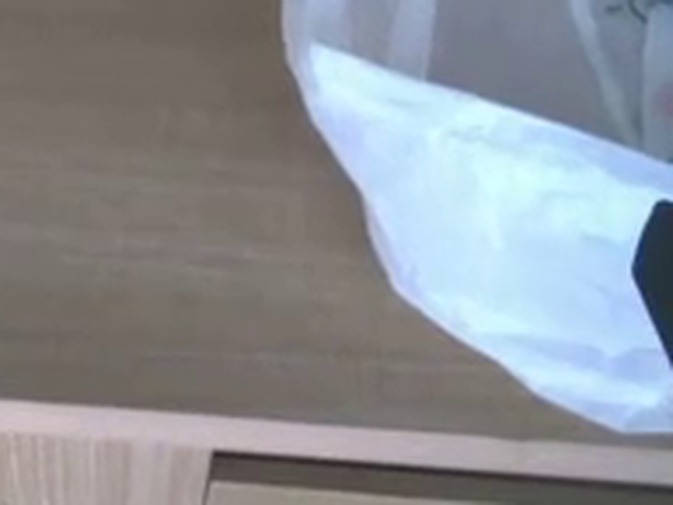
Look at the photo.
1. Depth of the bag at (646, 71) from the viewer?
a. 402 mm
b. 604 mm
b
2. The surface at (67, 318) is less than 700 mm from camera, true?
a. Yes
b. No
a
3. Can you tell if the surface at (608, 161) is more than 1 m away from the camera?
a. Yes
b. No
b
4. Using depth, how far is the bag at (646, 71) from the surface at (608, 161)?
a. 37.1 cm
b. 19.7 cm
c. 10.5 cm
b
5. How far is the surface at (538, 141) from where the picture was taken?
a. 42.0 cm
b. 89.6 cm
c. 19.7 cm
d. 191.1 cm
a
